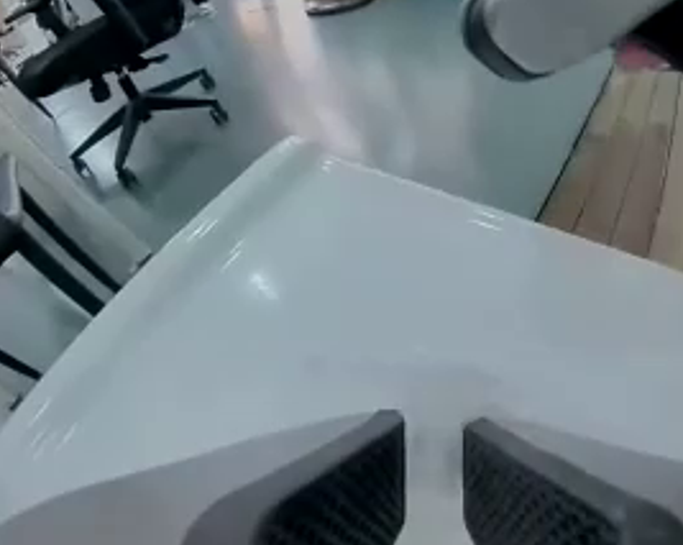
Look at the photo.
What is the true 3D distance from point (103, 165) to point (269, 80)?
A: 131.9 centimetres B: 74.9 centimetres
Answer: B: 74.9 centimetres
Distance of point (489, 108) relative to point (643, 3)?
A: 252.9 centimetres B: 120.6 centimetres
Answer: B: 120.6 centimetres
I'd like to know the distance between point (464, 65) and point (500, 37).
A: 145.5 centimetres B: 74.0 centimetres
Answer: A: 145.5 centimetres
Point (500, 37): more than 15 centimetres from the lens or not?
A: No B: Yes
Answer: A: No
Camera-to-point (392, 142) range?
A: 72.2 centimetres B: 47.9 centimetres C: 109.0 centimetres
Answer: C: 109.0 centimetres
